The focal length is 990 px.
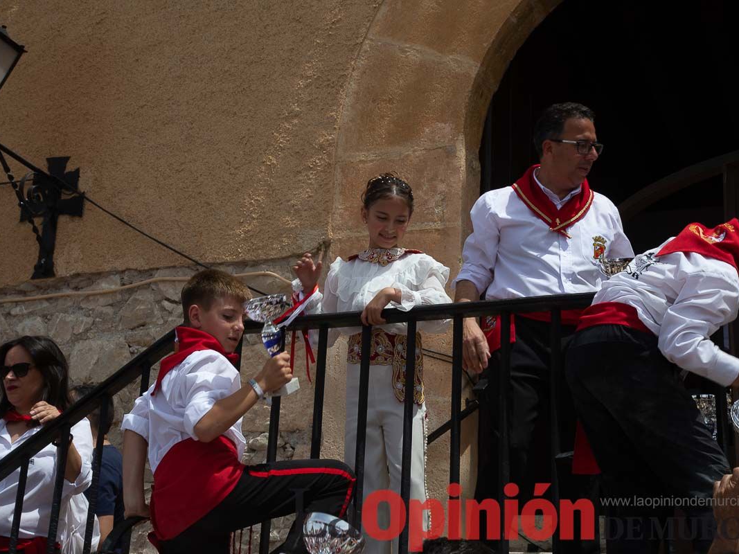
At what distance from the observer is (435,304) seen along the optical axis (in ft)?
10.6

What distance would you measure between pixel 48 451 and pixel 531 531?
179 centimetres

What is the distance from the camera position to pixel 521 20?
15.6ft

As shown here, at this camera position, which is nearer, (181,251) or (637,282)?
(637,282)

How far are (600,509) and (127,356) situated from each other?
9.20ft

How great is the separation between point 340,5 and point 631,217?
192 centimetres

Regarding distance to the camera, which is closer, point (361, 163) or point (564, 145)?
point (564, 145)

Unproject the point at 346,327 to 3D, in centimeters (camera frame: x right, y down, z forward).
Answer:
(-8, 17, 342)

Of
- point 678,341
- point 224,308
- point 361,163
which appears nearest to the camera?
point 678,341

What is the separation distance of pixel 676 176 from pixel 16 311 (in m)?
3.59

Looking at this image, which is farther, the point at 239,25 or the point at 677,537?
the point at 239,25

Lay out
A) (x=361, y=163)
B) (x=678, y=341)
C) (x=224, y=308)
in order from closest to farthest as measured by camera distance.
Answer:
(x=678, y=341)
(x=224, y=308)
(x=361, y=163)

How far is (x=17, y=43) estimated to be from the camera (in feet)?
18.6

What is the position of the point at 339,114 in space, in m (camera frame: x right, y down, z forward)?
(-0.15, -0.80, 4.92)

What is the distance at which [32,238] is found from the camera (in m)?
5.53

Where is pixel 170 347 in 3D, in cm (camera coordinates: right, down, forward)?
(-71, 25, 357)

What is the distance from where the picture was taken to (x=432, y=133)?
15.5 ft

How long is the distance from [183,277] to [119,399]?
27.1 inches

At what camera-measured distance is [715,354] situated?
255cm

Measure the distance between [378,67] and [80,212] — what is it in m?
1.84

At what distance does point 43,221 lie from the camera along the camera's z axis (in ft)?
18.0

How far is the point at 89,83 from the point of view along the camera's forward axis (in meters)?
5.65

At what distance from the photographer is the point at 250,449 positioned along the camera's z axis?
469 centimetres
